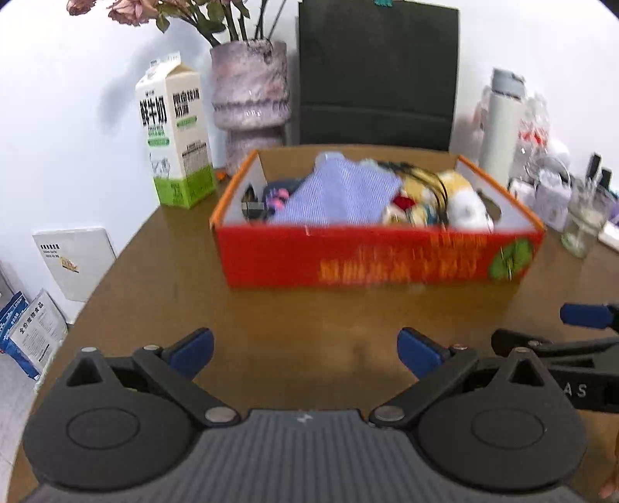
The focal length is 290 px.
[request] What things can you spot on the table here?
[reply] There is a milk carton, a vase of flowers, an open red box of assorted items, a black bag, a white flask, some clear bottles and a drinking glass.
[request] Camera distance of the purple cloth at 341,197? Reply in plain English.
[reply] 30.0 centimetres from the camera.
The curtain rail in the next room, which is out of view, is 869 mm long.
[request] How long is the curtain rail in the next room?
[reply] The curtain rail in the next room is 869 mm long.
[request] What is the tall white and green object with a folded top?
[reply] It is a milk carton.
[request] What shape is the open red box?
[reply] The open red box is rectangular.
